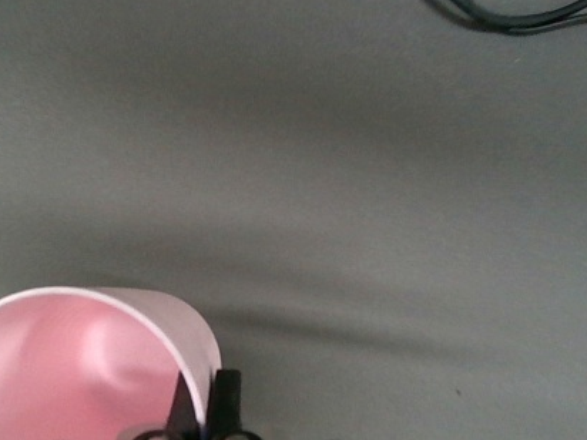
(1) Compared with the spot at pixel x=40, y=425, is the spot at pixel x=526, y=194 farther from the camera? Write 1 for yes and 0 for no.
Solution: 1
(2) If you measured from the camera, how much farther would the spot at pixel x=103, y=182 be than the cup at pixel x=44, y=399? Roughly is fine. Answer in a sentence.
Solution: The spot at pixel x=103, y=182 sits 5 cm further back.
(3) Kindly provide the distance between the cup at pixel x=44, y=399 and the spot at pixel x=526, y=194. Roughly is fine. Answer in a sentence.
Solution: The distance is about 22 cm.
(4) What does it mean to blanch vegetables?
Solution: Boil briefly, then chill in ice water
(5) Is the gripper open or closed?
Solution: It looks closed on the wall of the pink cup.
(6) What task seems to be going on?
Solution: Picking up or moving a cup
(7) Give me the range from the camera to the spot at pixel x=339, y=155. Roughly is fine. Tell me briefly.
Solution: 25 cm, roughly.
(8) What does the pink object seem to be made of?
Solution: Smooth plastic, it seems
